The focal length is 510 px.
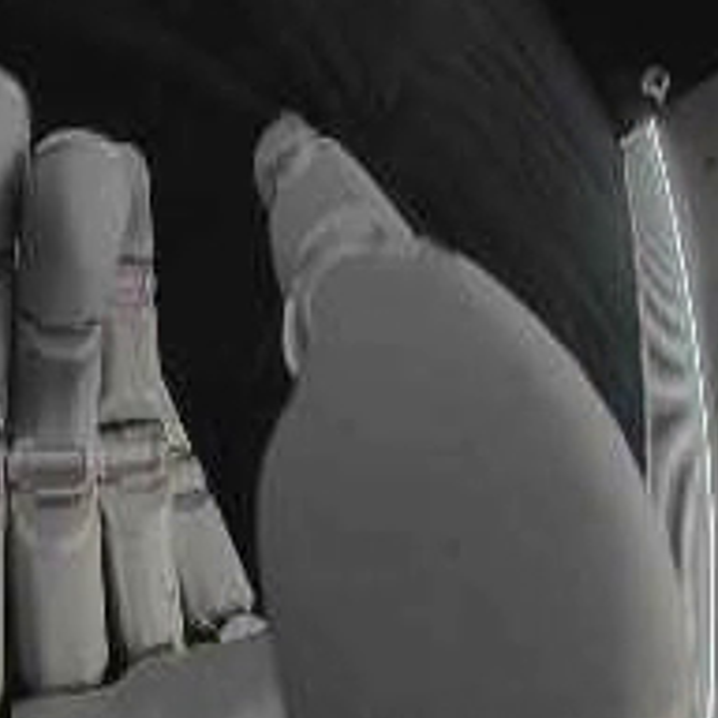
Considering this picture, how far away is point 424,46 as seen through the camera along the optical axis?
1.361 m

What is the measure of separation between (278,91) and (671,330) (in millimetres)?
1978

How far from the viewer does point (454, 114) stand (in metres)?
1.387

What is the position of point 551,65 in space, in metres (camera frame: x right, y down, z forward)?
(0.926, -1.067, 2.118)

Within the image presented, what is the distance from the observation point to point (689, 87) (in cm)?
246.4

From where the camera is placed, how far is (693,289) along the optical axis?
206.6cm

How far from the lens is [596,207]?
6.899ft

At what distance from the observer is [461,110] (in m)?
1.420

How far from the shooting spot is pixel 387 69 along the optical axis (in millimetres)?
1213

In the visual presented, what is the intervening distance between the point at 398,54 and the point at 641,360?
5.333 feet

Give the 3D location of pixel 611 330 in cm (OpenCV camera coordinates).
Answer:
(101.9, -8.4, 191.1)

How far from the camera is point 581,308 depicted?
1.735 metres

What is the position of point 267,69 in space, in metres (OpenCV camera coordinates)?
(-0.176, -0.477, 0.948)

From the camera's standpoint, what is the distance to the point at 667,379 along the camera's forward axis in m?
2.004
